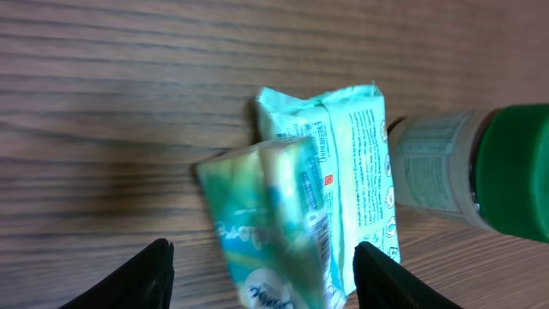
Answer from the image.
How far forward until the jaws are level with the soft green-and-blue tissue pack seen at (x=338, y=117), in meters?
0.058 metres.
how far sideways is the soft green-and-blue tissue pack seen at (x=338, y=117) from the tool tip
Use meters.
Right by 0.032 metres.
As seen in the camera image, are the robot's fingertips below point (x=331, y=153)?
Yes.
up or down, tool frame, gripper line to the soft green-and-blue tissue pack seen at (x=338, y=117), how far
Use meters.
Up by 0.031 metres.
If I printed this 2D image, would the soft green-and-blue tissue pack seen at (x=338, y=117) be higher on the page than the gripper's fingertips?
Yes.
